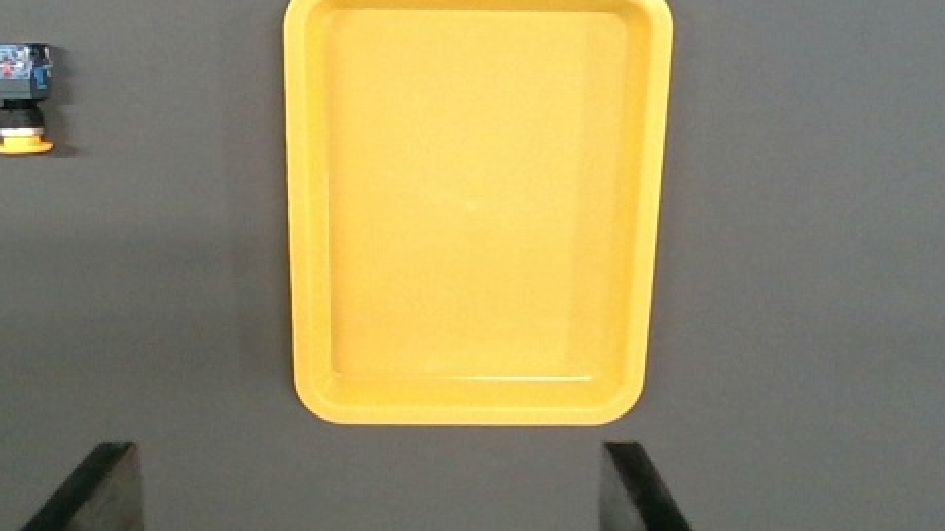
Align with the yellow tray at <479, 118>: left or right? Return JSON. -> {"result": "right"}
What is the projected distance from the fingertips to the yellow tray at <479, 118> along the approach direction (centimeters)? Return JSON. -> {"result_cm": 41.9}
